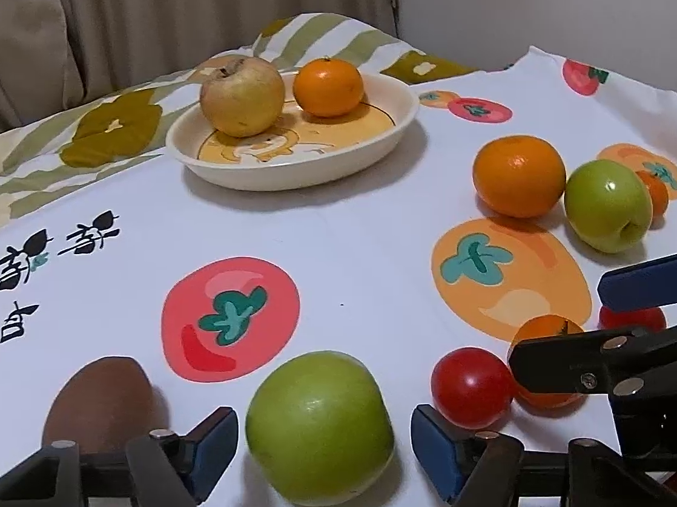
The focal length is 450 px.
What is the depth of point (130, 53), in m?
1.096
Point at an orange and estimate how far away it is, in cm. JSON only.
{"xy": [518, 173], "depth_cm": 23.2}
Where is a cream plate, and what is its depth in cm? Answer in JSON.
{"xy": [306, 137], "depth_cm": 34.7}
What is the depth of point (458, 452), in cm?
10.3
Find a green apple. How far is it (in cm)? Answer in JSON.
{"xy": [319, 429], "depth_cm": 12.6}
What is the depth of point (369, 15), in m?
1.289
